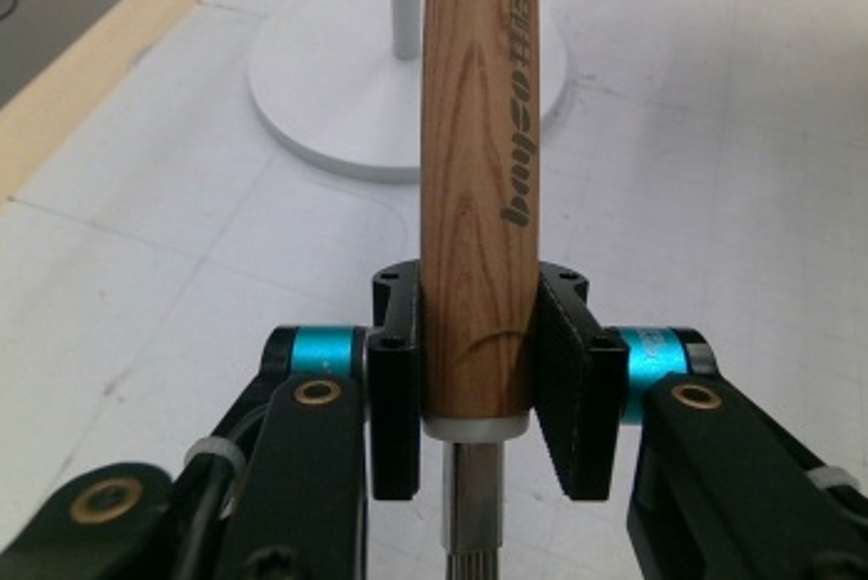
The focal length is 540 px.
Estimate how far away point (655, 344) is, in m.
0.080
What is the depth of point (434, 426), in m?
0.092
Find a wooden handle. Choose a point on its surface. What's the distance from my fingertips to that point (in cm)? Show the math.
Where the fingertips would meet: pixel (469, 317), depth: about 11.4 cm
Wooden handle: pixel (478, 270), depth: about 9.0 cm
Forward = object depth - fingertip depth = 9.0 - 11.4 = -2.4 cm
Right of the fingertips: about 0.0 cm
Down from the fingertips: about -0.9 cm
Straight-line distance = sqrt(forward^2 + right^2 + down^2) = sqrt((-2.4)^2 + 0.0^2 + (-0.9)^2) = 2.6 cm
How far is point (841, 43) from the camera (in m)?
0.374
